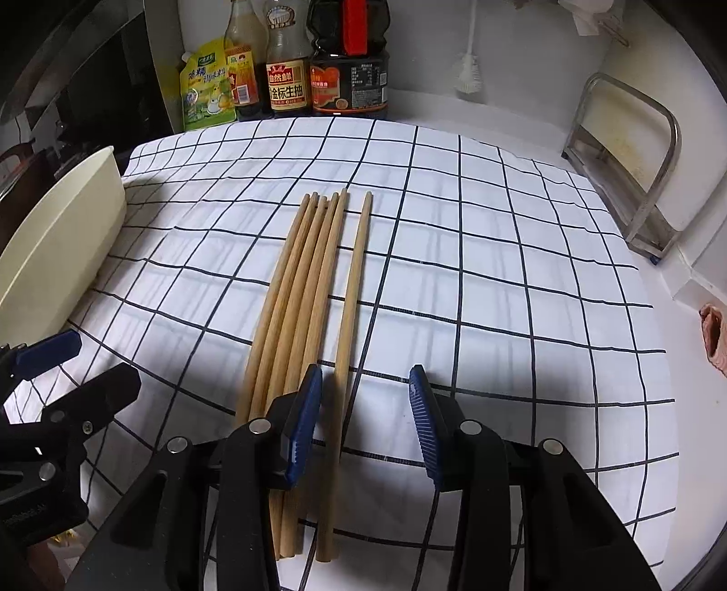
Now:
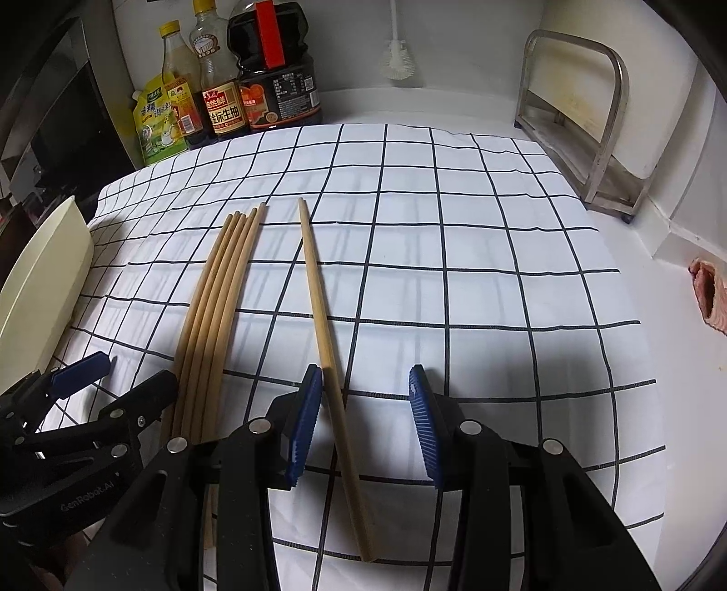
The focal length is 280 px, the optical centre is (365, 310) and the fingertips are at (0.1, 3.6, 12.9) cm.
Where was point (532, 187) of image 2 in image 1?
[588, 222]
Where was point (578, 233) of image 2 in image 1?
[623, 270]
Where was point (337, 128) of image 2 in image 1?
[412, 129]
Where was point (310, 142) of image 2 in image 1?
[385, 137]
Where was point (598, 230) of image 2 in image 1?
[638, 269]
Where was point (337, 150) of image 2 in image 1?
[414, 151]
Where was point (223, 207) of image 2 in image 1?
[294, 185]
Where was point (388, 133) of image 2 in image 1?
[462, 144]
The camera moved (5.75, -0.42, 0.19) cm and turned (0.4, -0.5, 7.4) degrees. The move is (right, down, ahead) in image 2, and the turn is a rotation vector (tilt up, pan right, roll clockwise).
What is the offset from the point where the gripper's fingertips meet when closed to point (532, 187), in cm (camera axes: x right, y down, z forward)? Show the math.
Same point in image 1: (588, 222)
Lens distortion: too large to triangulate
Depth by eye ≈ 18.9 cm
Right of the camera ≈ 14.2 cm
Down from the camera ≈ -10.4 cm
Offset = (right, down, depth) - fingertips = (14.2, -10.4, 18.9) - (0.1, 3.6, 12.9) = (14.1, -14.0, 6.0) cm
If I closed now, would that point be between the fingertips? no
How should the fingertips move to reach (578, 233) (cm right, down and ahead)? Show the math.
Same point in image 1: (623, 270)
Lens distortion: too large to triangulate
Depth by eye ≈ 15.4 cm
Right of the camera ≈ 15.5 cm
Down from the camera ≈ -5.5 cm
Offset = (right, down, depth) - fingertips = (15.5, -5.5, 15.4) - (0.1, 3.6, 12.9) = (15.4, -9.1, 2.5) cm
If I closed now, would that point be between the fingertips? no
